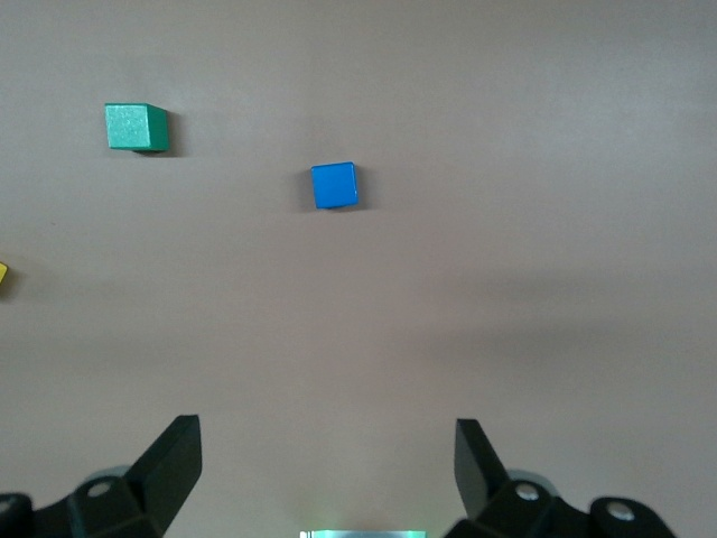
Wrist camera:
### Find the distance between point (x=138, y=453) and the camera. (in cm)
63.6 centimeters

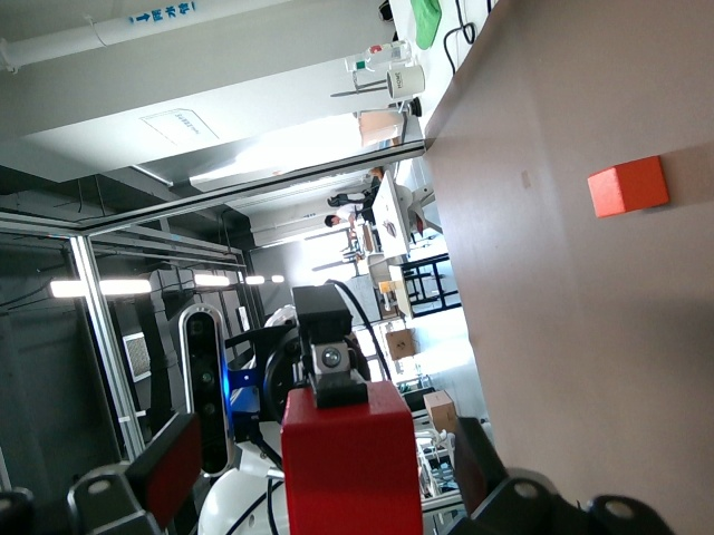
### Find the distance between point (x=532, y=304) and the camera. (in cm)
85.9 centimeters

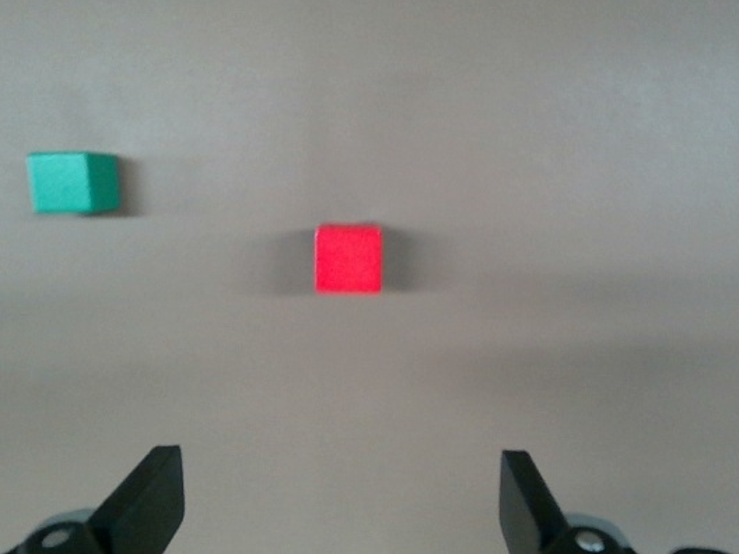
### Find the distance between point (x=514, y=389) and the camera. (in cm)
52.3 centimeters

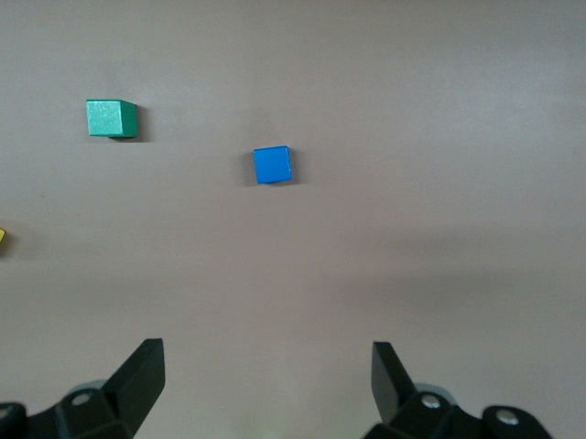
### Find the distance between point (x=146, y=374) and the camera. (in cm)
13.0 centimeters

